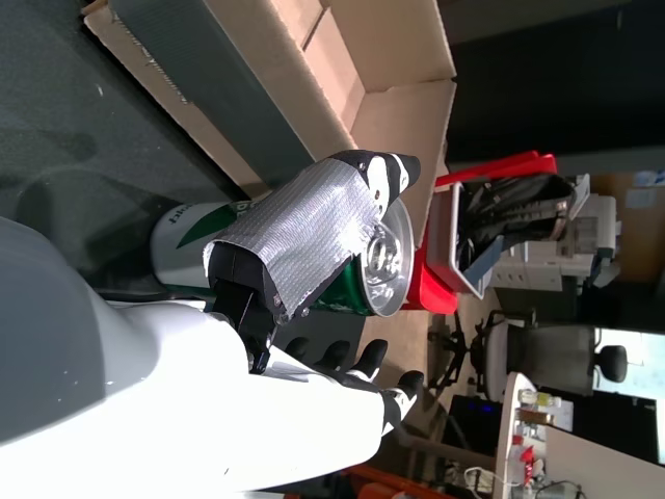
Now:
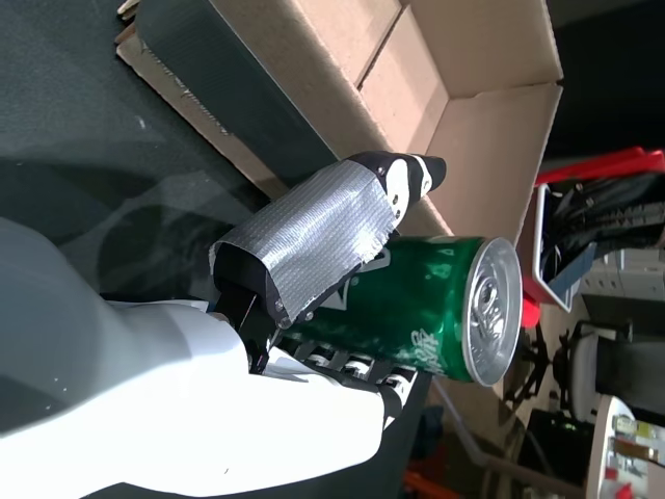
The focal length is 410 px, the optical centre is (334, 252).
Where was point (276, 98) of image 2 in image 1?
[233, 70]
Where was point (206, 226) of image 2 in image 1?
[162, 186]
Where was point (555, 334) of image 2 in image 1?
[472, 324]
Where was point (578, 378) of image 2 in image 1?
[491, 363]
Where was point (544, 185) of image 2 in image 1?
[458, 184]
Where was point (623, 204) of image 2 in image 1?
[524, 200]
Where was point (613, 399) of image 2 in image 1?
[518, 375]
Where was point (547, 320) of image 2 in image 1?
[464, 312]
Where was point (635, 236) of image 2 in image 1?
[534, 229]
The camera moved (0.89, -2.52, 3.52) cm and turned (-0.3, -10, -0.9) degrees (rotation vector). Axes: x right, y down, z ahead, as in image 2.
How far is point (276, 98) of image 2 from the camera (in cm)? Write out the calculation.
Same point in image 1: (233, 70)
Lens distortion: small
Without the rotation = (233, 70) rotated by (0.3, 10, 0.9) degrees = (309, 71)
Shift in x = 309 - 276 = 33 px
Pixels from centre = 309 - 334 = -25 px
Depth = (focal length · move right - pixels from centre · move ahead) / shift = (410 · 0.89 - (-25) · 3.52) / 33 = (364.9 - (-88)) / 33 = 452.9 / 33 = 13.7 cm
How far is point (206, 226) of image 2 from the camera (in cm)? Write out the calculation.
Same point in image 1: (162, 186)
Lens distortion: small
Without the rotation = (162, 186) rotated by (0.3, 10, 0.9) degrees = (242, 185)
Shift in y = 185 - 226 = -41 px
Pixels from centre = 185 - 252 = -67 px
Depth = (focal length · move down - pixels from centre · move ahead) / shift = (410 · (-2.52) - (-67) · 3.52) / (-41) = (-1033.2 - (-235.84)) / (-41) = -797.36 / (-41) = 19.4 cm
